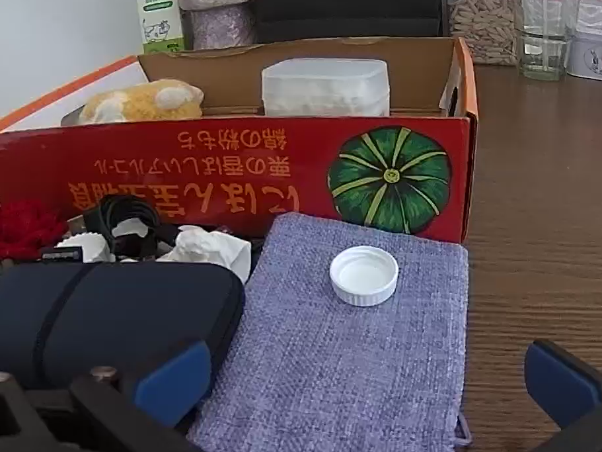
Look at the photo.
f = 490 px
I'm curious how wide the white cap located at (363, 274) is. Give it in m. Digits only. 0.029
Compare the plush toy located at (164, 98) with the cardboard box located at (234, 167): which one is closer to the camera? cardboard box
